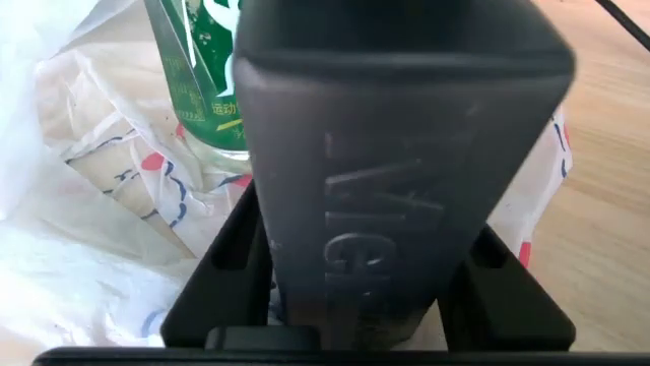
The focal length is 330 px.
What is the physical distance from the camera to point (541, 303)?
7.3 centimetres

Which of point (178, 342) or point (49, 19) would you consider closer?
point (178, 342)

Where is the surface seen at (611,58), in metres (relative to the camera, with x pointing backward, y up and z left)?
(-0.230, 0.089, -0.199)

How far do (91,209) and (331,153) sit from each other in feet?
0.440

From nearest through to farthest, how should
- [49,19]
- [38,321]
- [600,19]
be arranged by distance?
1. [38,321]
2. [49,19]
3. [600,19]

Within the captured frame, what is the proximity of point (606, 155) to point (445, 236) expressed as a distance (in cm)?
16.4

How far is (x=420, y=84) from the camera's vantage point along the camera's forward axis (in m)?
0.042

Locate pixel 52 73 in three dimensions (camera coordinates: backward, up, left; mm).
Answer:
(-177, 60, 146)

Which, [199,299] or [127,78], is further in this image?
[127,78]

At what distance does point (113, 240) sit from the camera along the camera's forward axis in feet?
0.406

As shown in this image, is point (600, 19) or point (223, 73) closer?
point (223, 73)

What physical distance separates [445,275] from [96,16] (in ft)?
0.732

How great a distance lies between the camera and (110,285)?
0.353ft

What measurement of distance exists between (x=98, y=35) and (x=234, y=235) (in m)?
0.182

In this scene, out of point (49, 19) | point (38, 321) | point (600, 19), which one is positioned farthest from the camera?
point (600, 19)

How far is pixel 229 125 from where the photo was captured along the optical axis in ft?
0.454

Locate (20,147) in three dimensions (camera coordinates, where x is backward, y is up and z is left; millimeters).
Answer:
(-153, 18, 140)

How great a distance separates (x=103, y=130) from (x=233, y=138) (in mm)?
84

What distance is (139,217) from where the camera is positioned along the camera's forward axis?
141 millimetres

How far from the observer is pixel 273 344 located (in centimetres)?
6.2

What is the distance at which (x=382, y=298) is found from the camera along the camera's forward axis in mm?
83

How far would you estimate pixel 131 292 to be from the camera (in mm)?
106

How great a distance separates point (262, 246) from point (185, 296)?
0.070 feet
